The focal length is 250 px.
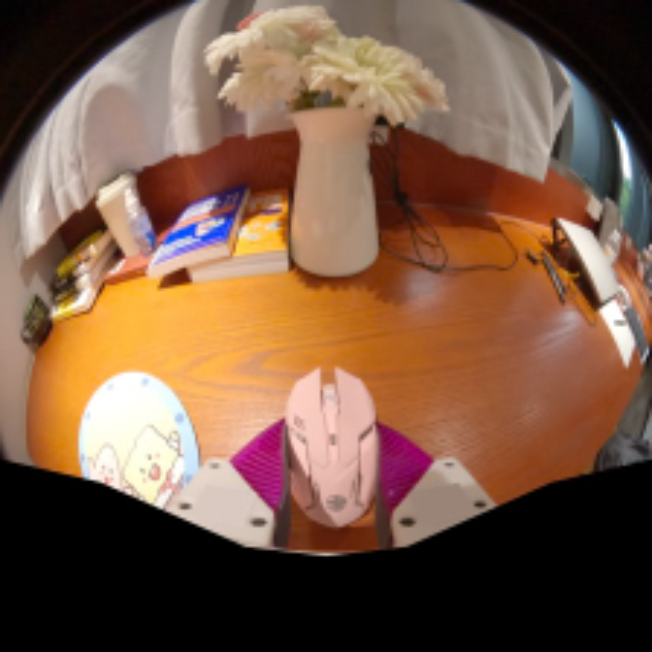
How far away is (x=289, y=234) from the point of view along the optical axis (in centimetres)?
34.2

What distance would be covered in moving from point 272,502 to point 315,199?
28.4cm

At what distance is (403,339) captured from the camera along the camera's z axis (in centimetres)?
27.7

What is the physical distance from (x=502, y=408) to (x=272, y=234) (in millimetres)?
371

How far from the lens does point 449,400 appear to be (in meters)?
0.230

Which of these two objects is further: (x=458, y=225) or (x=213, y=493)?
(x=458, y=225)

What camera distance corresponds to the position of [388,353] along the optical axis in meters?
0.266

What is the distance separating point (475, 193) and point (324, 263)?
446 mm

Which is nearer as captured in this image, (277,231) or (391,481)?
(391,481)

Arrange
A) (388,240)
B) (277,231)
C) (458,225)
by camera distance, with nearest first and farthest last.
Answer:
1. (277,231)
2. (388,240)
3. (458,225)

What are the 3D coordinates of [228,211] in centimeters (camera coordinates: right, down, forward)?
(-15.7, -18.3, 35.8)

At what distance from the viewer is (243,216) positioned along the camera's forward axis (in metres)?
0.376

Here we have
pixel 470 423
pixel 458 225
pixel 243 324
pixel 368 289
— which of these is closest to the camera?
pixel 470 423

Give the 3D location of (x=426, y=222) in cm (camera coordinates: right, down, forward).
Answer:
(19.3, -19.8, 43.8)

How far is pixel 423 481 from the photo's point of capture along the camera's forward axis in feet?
0.273

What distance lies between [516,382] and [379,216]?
14.46 inches

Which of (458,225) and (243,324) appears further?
(458,225)

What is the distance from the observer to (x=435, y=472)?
0.087 m

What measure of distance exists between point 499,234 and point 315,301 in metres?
0.443

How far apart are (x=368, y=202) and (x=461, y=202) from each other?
36.0 centimetres

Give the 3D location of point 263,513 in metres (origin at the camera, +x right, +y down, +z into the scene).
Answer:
(-0.022, 0.065, 0.067)

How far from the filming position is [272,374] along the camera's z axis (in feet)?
0.831

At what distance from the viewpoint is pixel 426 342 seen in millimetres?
273
